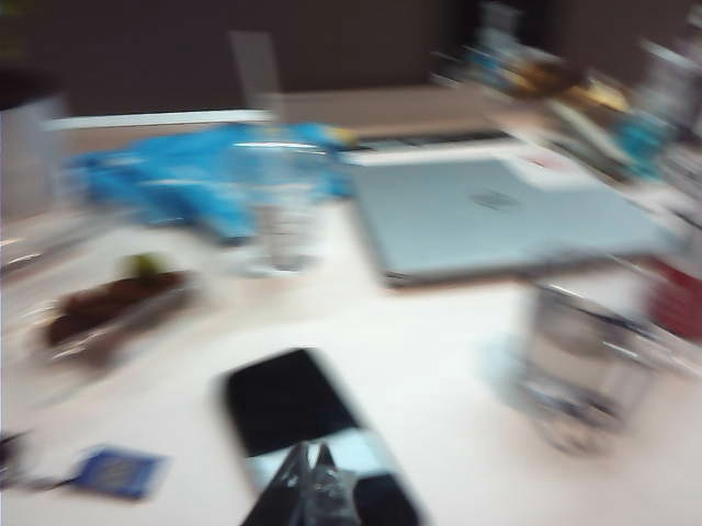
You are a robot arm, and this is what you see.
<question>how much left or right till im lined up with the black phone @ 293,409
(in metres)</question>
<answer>Left by 0.039 metres.</answer>
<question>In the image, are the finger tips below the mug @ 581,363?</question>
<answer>Yes.</answer>
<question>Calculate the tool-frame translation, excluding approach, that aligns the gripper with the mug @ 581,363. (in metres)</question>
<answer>Right by 0.152 metres / down by 0.135 metres.</answer>
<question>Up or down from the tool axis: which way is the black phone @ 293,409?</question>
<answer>Down.</answer>
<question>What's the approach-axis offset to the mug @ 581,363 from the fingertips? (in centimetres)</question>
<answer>19.1 centimetres.</answer>
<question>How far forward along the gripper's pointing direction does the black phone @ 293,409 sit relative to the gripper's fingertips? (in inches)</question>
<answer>7.5 inches.</answer>
